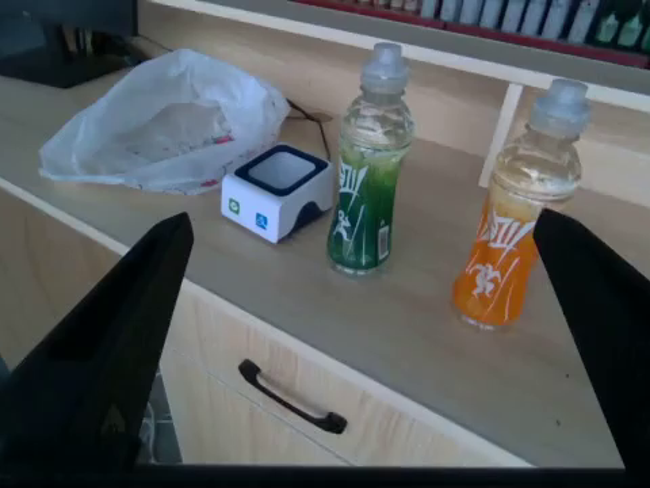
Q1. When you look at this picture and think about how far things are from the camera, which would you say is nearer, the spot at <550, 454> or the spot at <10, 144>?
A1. The spot at <550, 454>

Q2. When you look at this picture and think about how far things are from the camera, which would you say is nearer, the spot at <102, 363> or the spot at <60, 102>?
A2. The spot at <102, 363>

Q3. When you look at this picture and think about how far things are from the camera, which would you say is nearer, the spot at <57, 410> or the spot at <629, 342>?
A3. The spot at <57, 410>

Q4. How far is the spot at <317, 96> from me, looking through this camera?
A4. 0.884 meters

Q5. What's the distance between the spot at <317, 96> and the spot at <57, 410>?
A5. 0.878 meters

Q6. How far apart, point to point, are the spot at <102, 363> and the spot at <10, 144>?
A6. 0.800 meters

